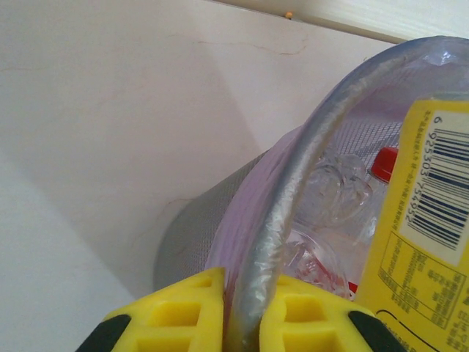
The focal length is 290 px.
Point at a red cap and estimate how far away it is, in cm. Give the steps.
Pixel: (385, 160)
Edge pixels: (379, 178), (388, 147)
Size in the image = sqrt((388 - 379)^2 + (178 - 147)^2) = 32 px
True size ≈ 2.1 cm
Depth = focal length * true size / size in the image = 290 * 2.1 / 32 = 19.0 cm
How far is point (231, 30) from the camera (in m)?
0.427
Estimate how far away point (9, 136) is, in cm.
29.0
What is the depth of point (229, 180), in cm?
37.4
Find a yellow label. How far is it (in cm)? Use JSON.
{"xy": [414, 285], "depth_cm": 13.7}
